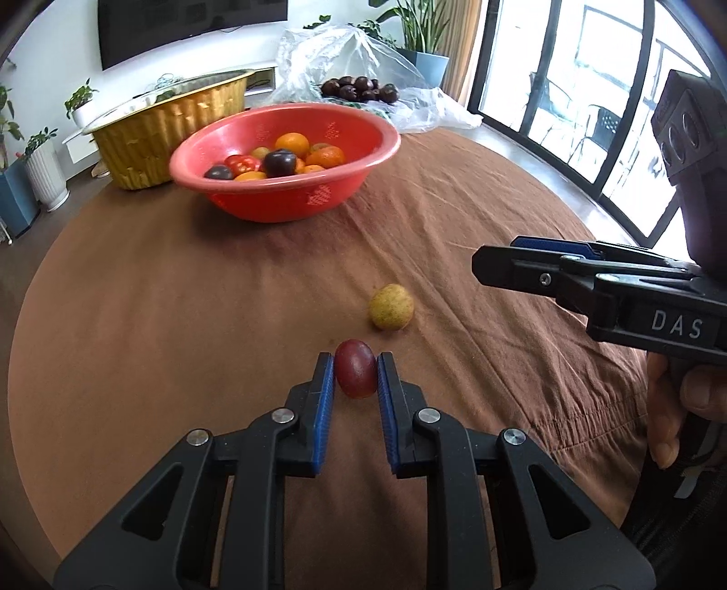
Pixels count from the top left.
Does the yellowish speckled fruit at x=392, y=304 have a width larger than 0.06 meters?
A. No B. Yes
A
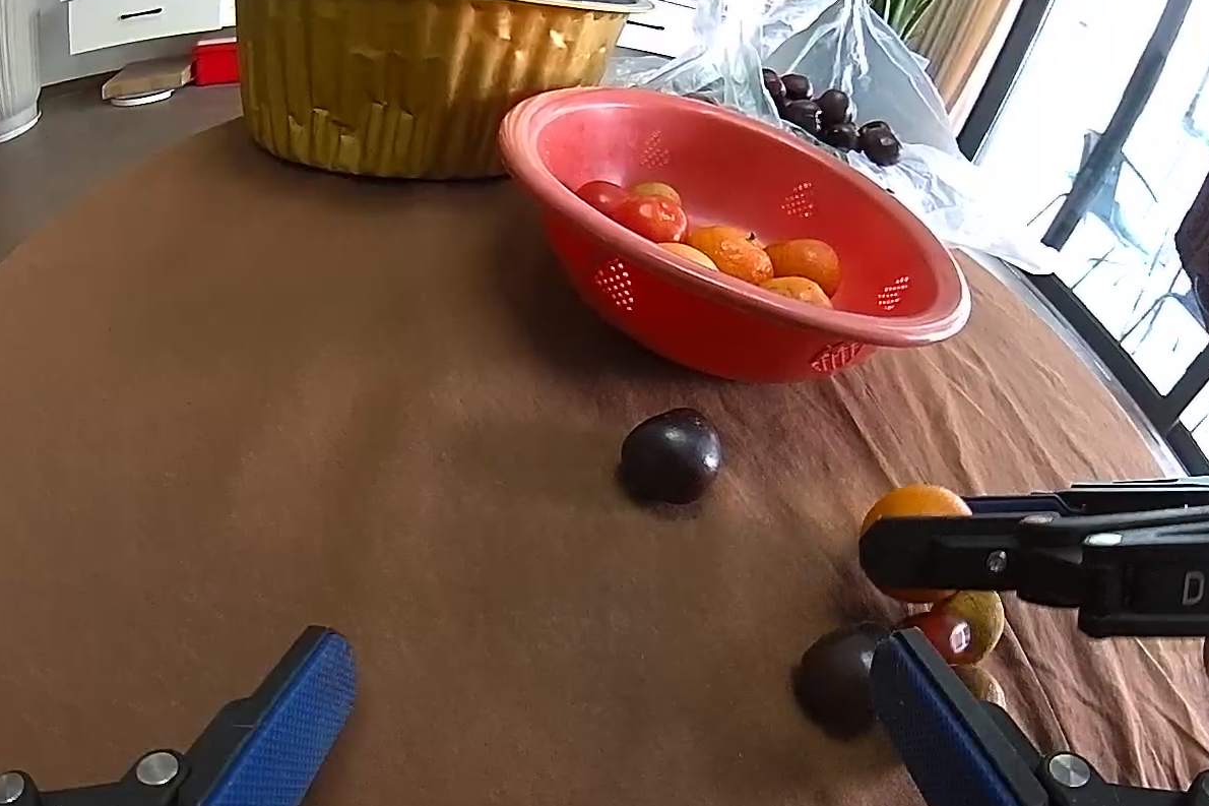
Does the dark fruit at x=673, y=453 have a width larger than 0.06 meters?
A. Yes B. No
B
